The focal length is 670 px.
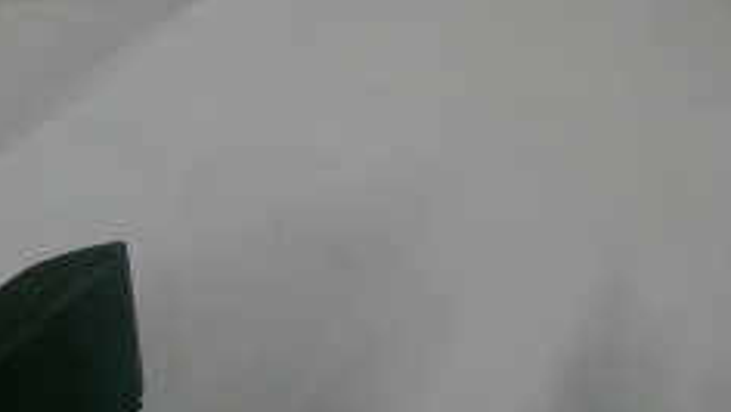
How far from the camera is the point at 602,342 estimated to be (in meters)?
0.144

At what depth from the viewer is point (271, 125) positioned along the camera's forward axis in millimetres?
179

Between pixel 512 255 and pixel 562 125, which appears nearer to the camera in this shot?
pixel 512 255

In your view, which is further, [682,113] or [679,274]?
[682,113]

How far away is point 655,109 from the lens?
19.4cm

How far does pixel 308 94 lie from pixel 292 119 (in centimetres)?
1.0

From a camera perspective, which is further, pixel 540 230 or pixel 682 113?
pixel 682 113

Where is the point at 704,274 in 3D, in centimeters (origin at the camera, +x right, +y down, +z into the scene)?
(8.2, 1.7, 15.8)

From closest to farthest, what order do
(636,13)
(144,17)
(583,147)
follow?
1. (583,147)
2. (144,17)
3. (636,13)

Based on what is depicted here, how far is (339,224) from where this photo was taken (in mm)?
160

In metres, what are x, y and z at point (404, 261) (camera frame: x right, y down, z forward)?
(0.009, 0.013, 0.154)

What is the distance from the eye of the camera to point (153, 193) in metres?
0.162

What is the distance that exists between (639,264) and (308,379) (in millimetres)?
83

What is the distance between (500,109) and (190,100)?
0.085m

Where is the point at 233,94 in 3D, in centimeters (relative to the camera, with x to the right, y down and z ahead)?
(-3.5, -3.0, 18.5)

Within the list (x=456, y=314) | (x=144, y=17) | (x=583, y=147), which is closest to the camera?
(x=456, y=314)

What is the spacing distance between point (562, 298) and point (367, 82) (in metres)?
0.083

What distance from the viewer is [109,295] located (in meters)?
0.080

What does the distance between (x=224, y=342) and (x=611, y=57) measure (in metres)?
0.147

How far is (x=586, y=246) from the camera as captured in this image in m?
0.161

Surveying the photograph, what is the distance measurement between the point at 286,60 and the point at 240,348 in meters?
0.091

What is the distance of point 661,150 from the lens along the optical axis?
0.602 feet

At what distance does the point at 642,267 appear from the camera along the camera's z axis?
15.8 centimetres
